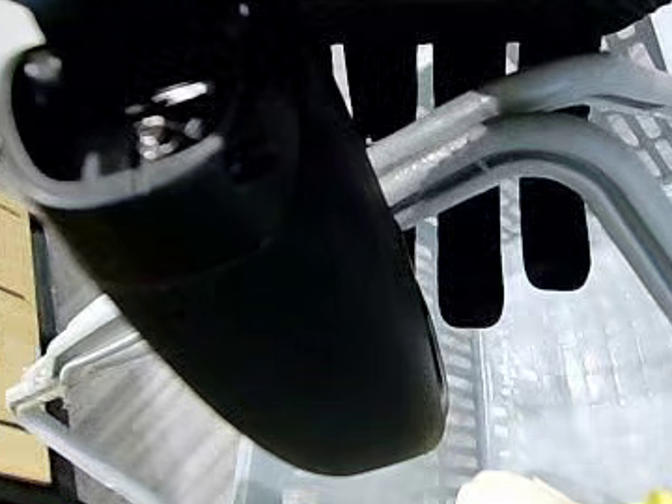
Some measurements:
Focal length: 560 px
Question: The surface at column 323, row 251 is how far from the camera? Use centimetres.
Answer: 6.4 cm

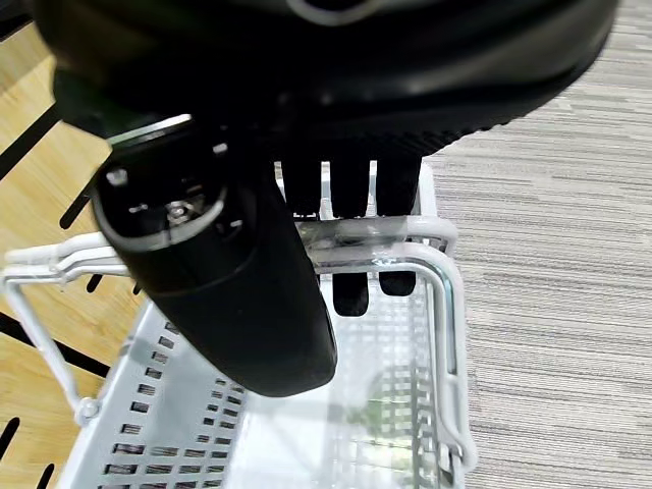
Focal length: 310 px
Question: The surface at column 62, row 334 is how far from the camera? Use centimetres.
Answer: 39.0 cm

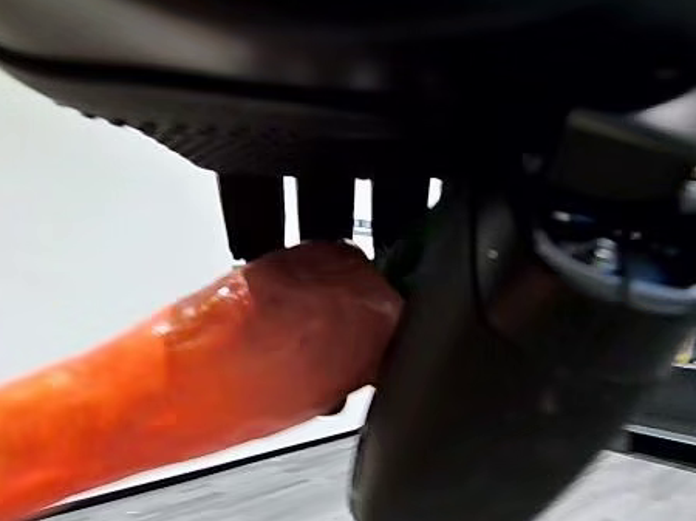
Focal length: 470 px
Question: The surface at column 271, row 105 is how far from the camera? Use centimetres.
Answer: 6.1 cm

